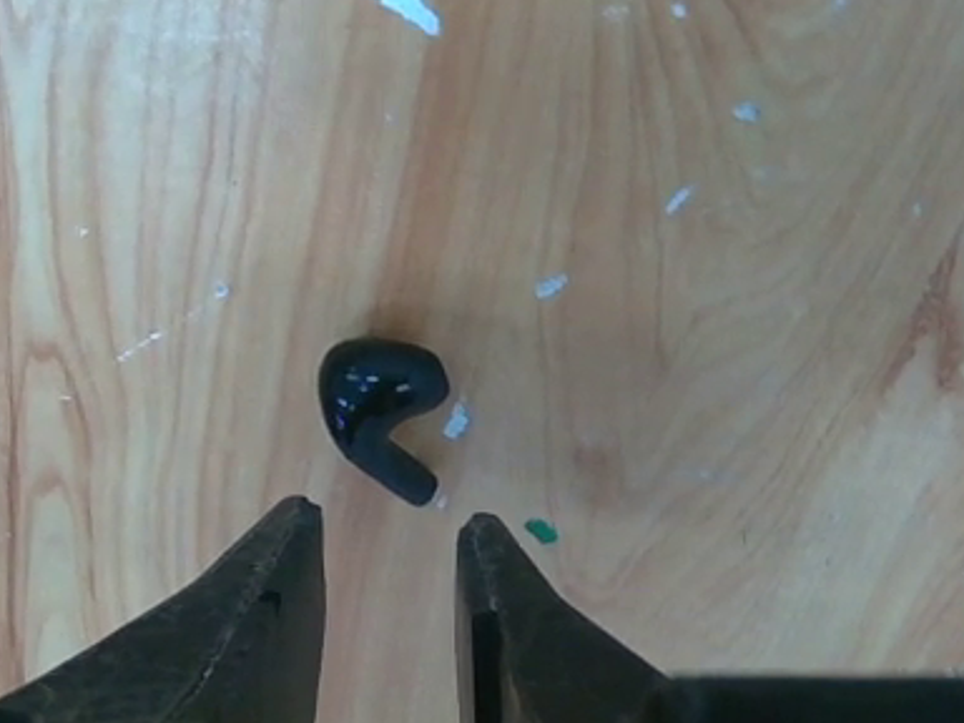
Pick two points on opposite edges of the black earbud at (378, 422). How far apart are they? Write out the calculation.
Actual size ≈ 2.0 cm
Opposite edges: (372, 474), (389, 342)
Apparent size = √((389 - 372)² + (474 - 342)²) = 133 px
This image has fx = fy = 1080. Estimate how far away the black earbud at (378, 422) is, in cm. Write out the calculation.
Depth = focal length · actual size / apparent size = 1080 · 2.0 / 133 = 16.2 cm
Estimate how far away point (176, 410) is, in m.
0.167
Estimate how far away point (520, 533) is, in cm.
17.7
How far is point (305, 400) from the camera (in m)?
0.165
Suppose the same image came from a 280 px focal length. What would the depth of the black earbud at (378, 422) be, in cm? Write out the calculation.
Depth = focal length · actual size / apparent size = 280 · 2.0 / 133 = 4.2 cm
